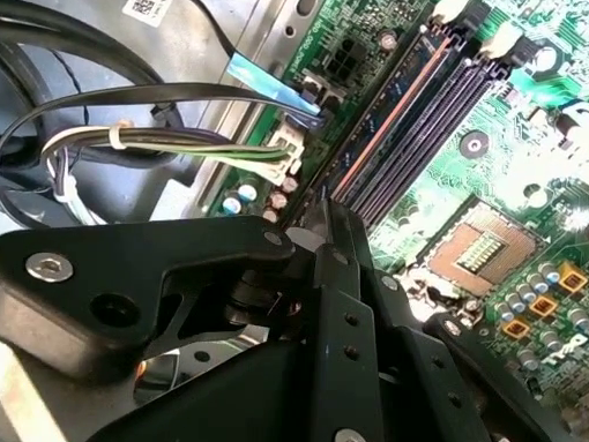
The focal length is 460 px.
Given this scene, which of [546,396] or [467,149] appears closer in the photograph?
[467,149]

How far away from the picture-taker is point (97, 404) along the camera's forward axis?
0.066 meters

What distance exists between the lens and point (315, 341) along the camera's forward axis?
0.263ft

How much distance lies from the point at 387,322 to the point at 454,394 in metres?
0.024

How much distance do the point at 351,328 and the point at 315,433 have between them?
2.8 centimetres

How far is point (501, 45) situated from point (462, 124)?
0.119ft

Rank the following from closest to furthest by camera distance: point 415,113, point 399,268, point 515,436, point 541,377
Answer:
point 515,436, point 415,113, point 399,268, point 541,377

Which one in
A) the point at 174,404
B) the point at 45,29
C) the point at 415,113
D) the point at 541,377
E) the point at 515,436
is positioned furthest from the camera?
the point at 541,377

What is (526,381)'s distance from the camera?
248 mm

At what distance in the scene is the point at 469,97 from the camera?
0.559 ft

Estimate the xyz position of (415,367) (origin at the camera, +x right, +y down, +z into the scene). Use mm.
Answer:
(23, 28, 85)

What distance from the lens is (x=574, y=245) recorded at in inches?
8.00

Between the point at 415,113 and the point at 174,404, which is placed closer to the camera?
the point at 174,404

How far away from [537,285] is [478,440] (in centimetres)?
16.1

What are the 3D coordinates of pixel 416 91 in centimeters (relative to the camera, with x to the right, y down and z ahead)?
(3.8, -4.0, 14.0)

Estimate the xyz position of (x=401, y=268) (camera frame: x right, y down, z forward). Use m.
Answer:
(0.052, 0.023, 0.217)

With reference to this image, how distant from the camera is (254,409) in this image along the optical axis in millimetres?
70

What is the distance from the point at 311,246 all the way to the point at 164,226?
0.043 meters

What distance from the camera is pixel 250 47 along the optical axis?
0.184 m

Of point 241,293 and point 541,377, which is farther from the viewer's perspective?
point 541,377

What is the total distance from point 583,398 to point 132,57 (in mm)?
286

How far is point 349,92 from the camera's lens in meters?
0.178

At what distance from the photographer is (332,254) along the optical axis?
0.115 meters
